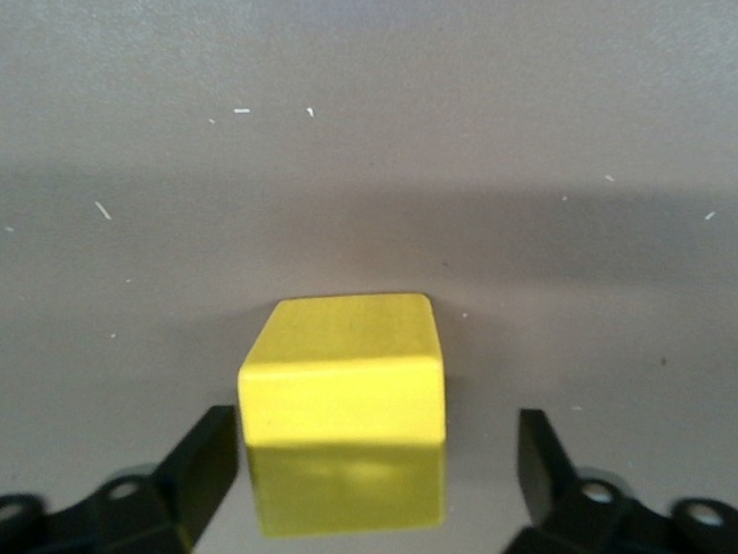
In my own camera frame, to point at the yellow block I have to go up.
